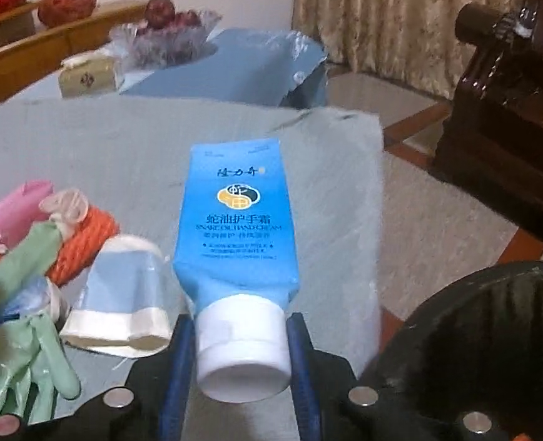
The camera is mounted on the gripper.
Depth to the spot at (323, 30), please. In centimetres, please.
About 230.0 centimetres from the camera.

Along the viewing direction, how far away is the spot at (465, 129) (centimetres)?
Roughly 113.5 centimetres.

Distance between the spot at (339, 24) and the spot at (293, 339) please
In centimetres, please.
I get 248.6 centimetres.

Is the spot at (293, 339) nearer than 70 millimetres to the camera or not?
no

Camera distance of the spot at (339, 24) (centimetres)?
Somewhere near 219.3 centimetres.

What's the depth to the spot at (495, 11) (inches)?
About 37.7 inches.

